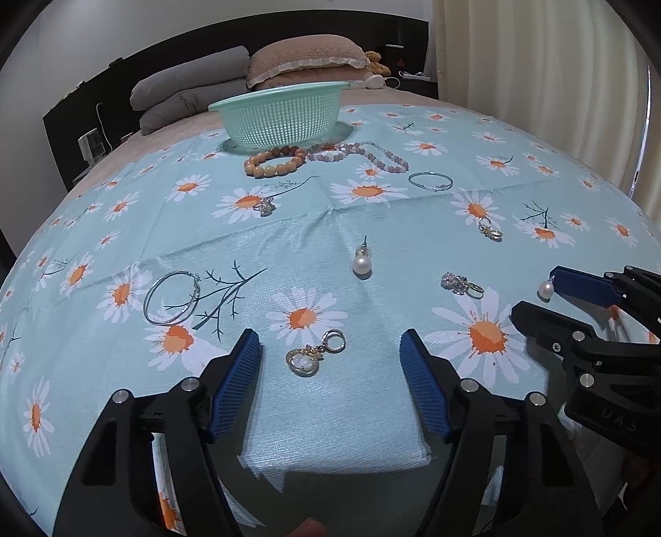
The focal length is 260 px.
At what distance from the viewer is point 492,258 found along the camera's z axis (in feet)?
0.497

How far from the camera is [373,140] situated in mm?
320

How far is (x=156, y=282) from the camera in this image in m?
0.149

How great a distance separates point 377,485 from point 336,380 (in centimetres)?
4.9

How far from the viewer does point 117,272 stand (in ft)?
0.522

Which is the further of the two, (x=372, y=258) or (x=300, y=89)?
(x=300, y=89)

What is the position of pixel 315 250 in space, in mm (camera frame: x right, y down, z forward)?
(-10, -11, 163)

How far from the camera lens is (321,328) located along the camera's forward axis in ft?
0.402

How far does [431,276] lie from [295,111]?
0.247m

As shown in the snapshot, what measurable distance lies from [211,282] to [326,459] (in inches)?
4.72

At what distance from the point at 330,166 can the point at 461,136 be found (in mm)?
262

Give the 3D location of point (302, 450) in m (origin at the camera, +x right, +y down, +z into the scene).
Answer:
(-0.010, 0.069, 0.080)

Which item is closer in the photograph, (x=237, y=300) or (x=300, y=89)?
(x=237, y=300)

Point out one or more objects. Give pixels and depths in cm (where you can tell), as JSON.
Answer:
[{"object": "small charm", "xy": [264, 205], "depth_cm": 20.5}, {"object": "daisy-print cloth", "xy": [371, 415], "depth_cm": 9.0}, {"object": "pale bead necklace", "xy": [365, 150]}, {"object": "crystal earring", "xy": [461, 284], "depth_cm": 13.7}, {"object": "orange bead bracelet", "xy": [275, 161]}, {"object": "gold drop earring", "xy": [315, 353], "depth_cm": 11.3}]

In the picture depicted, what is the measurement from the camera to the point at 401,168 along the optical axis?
25.0cm

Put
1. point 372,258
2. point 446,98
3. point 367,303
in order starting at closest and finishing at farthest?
point 367,303
point 372,258
point 446,98

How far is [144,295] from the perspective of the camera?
5.55 inches

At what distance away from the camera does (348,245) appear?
6.51 inches
